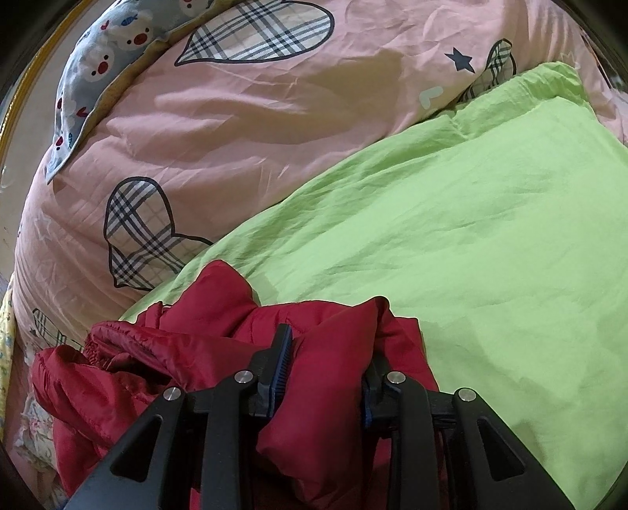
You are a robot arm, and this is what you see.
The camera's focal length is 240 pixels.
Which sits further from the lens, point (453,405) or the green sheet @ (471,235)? The farther one is the green sheet @ (471,235).
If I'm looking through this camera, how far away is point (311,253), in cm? I'd say 22.6 cm.
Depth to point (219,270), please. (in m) Somewhere near 0.217 m.
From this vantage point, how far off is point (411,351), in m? It's roughly 0.117 m from the lens.
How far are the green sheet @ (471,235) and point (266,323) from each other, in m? roughly 0.166 m
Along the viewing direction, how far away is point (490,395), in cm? Its depth is about 9.2 cm.
